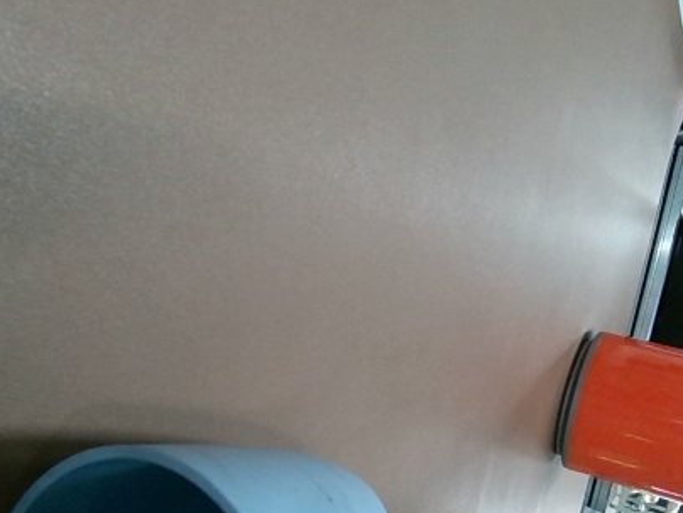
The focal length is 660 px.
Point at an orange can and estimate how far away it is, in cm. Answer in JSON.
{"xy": [665, 420], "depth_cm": 72.0}
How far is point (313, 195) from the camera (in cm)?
23.0
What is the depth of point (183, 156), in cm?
17.3
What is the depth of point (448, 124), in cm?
31.6
